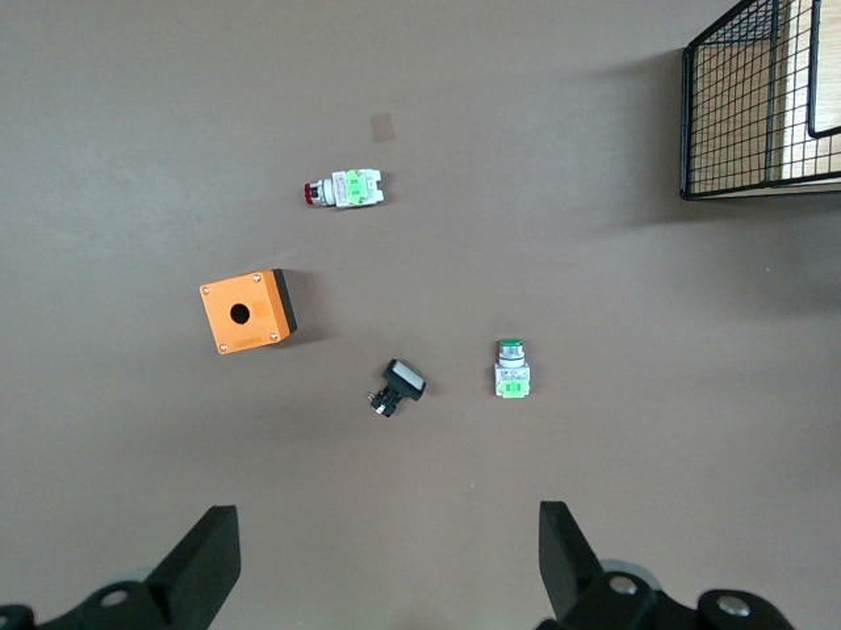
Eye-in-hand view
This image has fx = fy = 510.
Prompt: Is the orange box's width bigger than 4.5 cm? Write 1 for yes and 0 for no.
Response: 1

